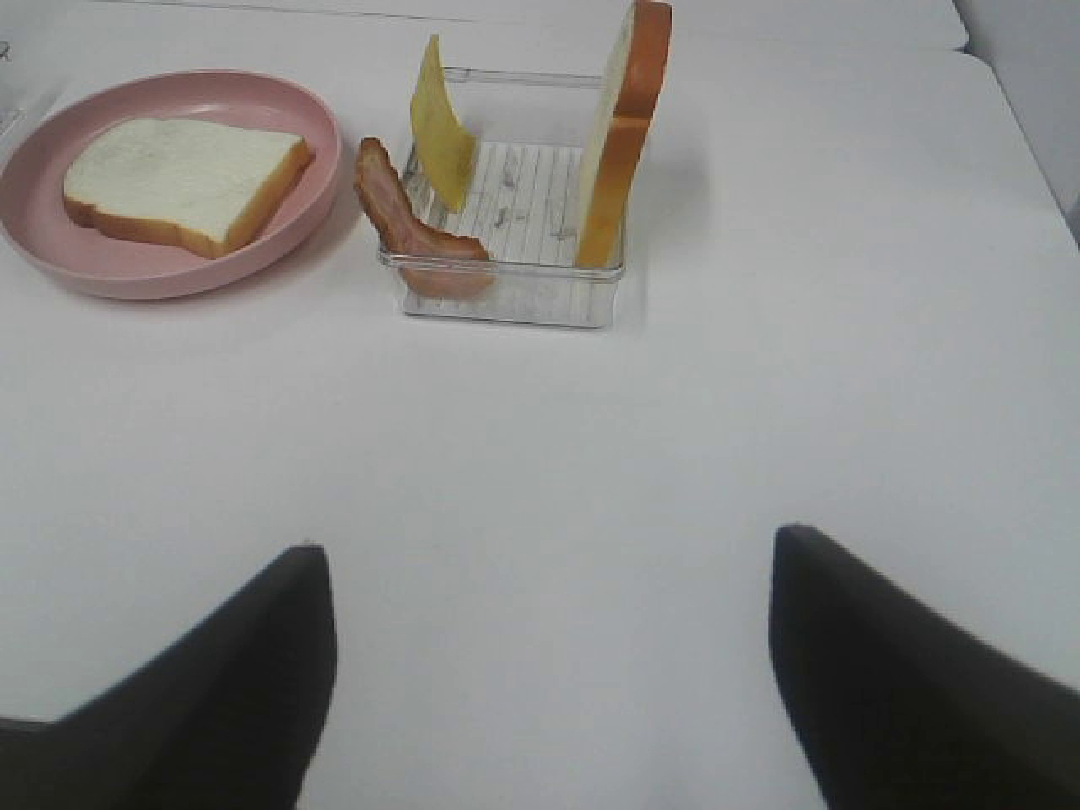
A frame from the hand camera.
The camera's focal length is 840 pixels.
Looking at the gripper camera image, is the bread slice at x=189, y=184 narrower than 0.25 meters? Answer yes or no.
yes
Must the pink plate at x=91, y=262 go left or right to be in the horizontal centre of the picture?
right
